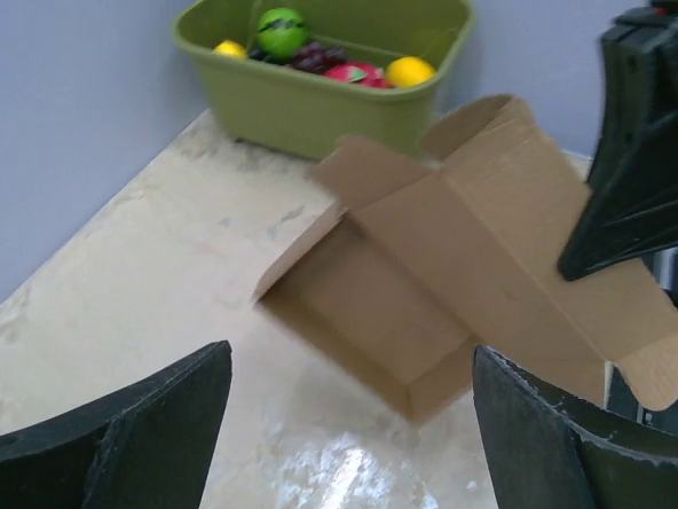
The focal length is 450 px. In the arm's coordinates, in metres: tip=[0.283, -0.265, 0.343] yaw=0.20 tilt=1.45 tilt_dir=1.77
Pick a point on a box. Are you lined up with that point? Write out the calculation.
Box: pixel (428, 264)
Spot straight below the gripper: (370, 506)
Offset right in the picture: about 0.043 m
Offset up in the picture: about 0.106 m
Picture right, in the arm's axes = (cos(yaw), sin(yaw)) = (cos(0.20), sin(0.20)) = (0.980, 0.199)
Picture up, in the arm's axes = (-sin(yaw), cos(yaw)) = (-0.199, 0.980)
Move = offset right * picture right + offset up * picture up = 0.043 * (0.980, 0.199) + 0.106 * (-0.199, 0.980) = (0.021, 0.112) m
New position = tip + move = (0.283, -0.265) + (0.021, 0.112) = (0.304, -0.153) m
Length of the move = sqrt(0.021^2 + 0.112^2) = 0.114 m
Lined up (within 0.02 m)? 0.114 >= 0.02, so no
